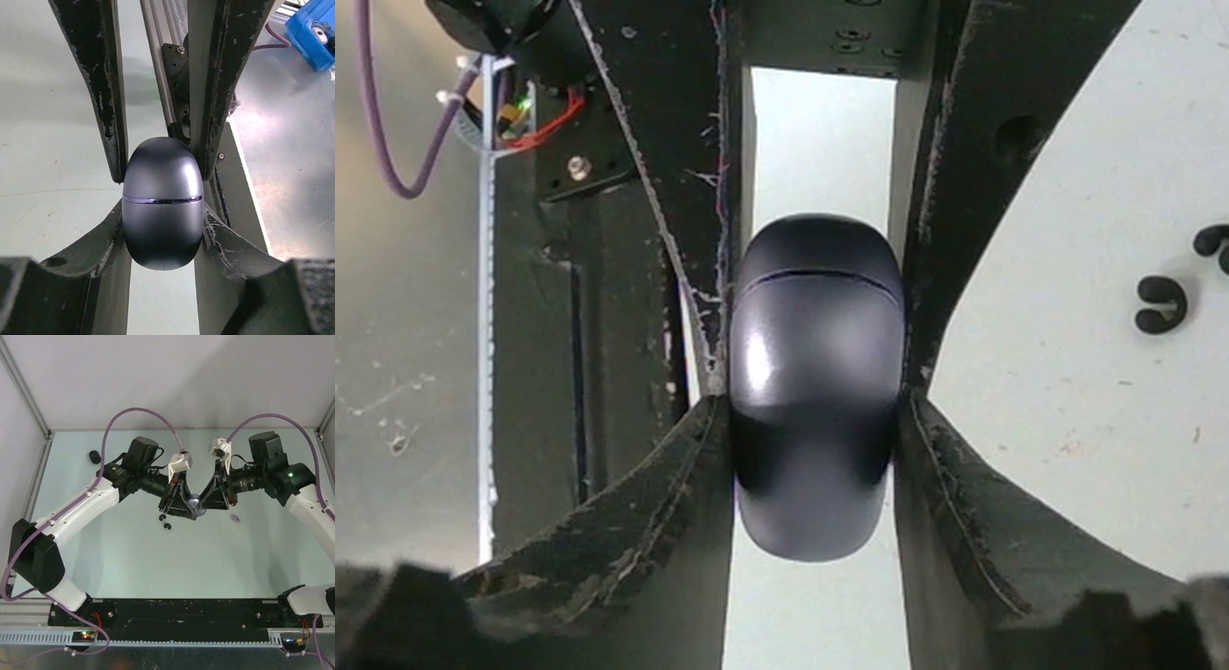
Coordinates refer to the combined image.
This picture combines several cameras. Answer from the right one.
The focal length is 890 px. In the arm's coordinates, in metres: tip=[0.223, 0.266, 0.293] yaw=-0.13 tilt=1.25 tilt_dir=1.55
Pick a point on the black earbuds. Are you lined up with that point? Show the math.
Black earbuds: pixel (1159, 288)
Spot straight below the gripper: (817, 413)
Offset right in the picture ≈ 0.072 m
Offset up in the picture ≈ 0.113 m
Picture right, in the arm's axes = (cos(yaw), sin(yaw)) = (cos(-0.13), sin(-0.13)) = (0.992, -0.130)
Picture up, in the arm's axes = (-sin(yaw), cos(yaw)) = (0.130, 0.992)
Move = offset right × picture right + offset up × picture up = 0.072 × (0.992, -0.130) + 0.113 × (0.130, 0.992) = (0.086, 0.103) m
Goal = tip + move = (0.223, 0.266) + (0.086, 0.103) = (0.309, 0.369) m
Distance to move = √(0.086² + 0.103²) = 0.134 m
Lined up (within 0.02 m)? 0.134 ≥ 0.02, so no
